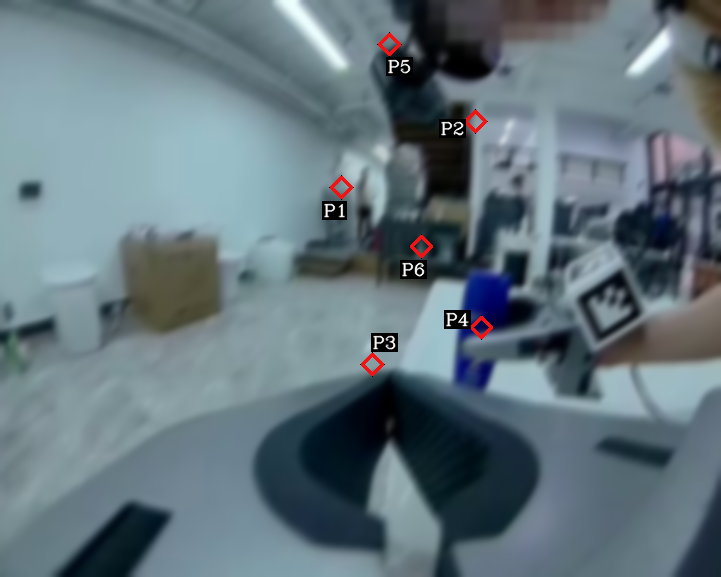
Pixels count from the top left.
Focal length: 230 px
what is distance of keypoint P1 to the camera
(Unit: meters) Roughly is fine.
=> 4.4 m
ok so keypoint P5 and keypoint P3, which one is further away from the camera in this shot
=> keypoint P5
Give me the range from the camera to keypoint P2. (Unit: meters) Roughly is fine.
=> 2.8 m
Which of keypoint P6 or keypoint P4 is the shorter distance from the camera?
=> keypoint P4
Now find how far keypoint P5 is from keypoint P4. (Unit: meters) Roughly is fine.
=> 3.0 m
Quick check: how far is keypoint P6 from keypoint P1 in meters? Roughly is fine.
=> 2.5 m
